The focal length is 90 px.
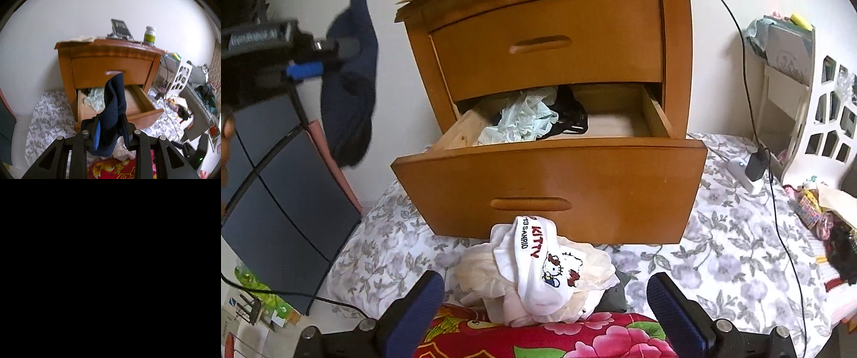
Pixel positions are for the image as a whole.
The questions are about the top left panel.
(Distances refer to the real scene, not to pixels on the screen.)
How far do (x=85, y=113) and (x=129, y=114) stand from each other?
218 mm

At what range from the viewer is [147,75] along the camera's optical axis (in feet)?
1.398

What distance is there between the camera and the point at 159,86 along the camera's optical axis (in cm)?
104.1

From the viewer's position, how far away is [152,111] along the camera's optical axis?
31.7cm

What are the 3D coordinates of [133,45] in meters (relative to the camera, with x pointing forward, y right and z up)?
(0.273, 0.087, 0.186)

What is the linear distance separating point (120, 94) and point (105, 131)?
52 millimetres

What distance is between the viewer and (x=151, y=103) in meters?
0.399

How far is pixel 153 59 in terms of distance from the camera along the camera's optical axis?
36.1cm

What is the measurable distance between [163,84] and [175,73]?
459 millimetres

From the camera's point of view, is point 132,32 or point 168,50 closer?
point 132,32

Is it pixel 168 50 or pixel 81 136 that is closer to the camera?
pixel 81 136

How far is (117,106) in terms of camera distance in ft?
0.348

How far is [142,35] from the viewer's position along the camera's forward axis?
0.588 metres

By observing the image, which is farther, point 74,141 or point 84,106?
point 84,106

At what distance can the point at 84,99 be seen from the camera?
0.436 meters

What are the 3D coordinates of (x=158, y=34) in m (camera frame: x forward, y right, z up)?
(0.580, 0.487, 0.603)

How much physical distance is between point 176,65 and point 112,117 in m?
0.847
